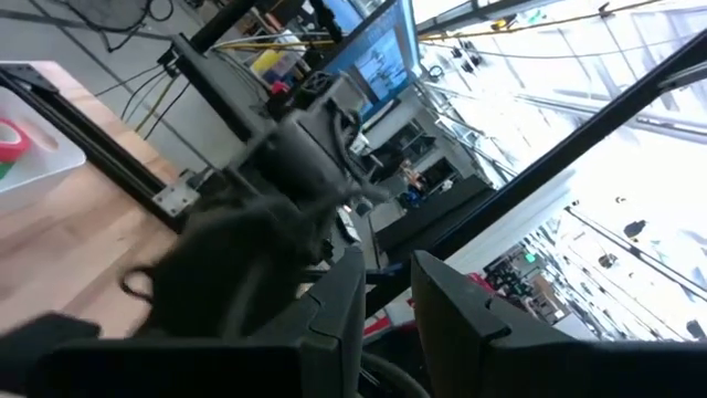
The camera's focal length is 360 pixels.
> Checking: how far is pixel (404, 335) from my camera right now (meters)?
1.652 meters
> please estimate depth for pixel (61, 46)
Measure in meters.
2.354 meters
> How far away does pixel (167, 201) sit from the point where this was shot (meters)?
0.681 meters
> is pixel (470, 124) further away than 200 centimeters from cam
yes
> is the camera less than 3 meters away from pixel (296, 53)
yes
